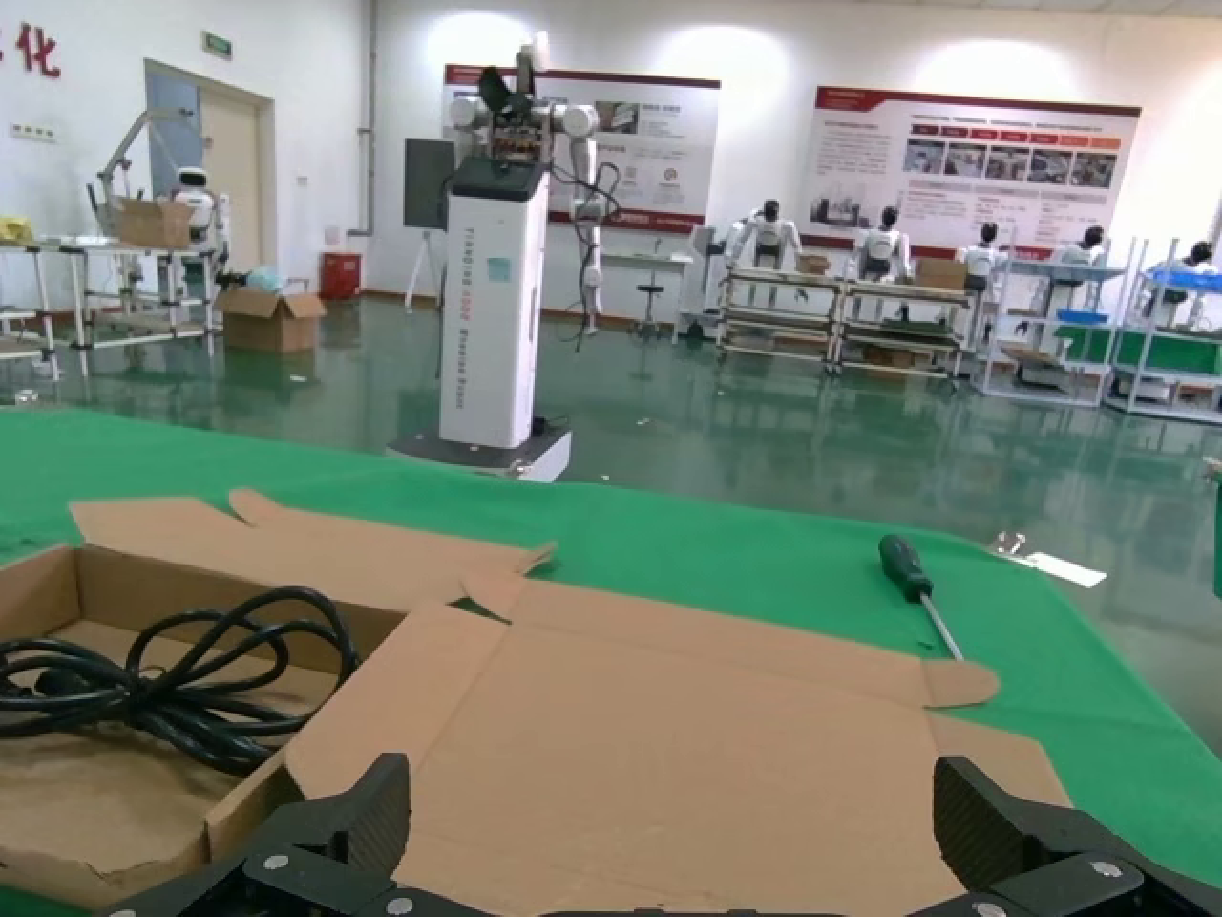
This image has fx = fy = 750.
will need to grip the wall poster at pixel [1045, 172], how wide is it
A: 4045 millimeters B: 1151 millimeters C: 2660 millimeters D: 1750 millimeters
B
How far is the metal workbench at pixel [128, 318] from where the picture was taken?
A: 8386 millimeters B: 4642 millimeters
B
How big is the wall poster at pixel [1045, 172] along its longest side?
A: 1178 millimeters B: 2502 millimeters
B
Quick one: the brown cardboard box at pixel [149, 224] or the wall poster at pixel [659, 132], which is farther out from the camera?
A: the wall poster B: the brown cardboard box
A
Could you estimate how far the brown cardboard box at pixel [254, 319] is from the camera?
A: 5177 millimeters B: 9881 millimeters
A
